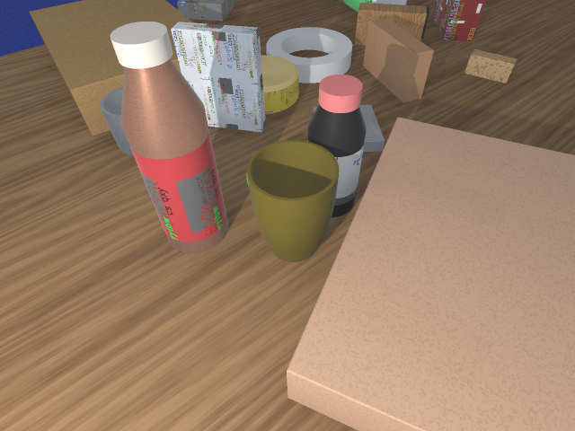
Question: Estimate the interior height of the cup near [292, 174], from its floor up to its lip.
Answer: 78 millimeters

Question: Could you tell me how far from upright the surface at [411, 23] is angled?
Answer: 0 deg

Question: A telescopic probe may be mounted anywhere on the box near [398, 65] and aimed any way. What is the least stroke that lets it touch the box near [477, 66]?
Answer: 88 millimeters

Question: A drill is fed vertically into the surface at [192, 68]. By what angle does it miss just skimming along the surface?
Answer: 0 deg

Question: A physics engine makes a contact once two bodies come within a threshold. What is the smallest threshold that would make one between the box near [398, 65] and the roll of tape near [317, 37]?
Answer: 17 millimeters

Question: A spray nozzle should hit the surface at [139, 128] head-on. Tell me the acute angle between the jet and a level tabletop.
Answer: 22 deg

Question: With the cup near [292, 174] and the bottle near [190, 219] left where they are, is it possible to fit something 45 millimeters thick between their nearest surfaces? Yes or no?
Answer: no

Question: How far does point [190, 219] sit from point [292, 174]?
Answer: 85 millimeters

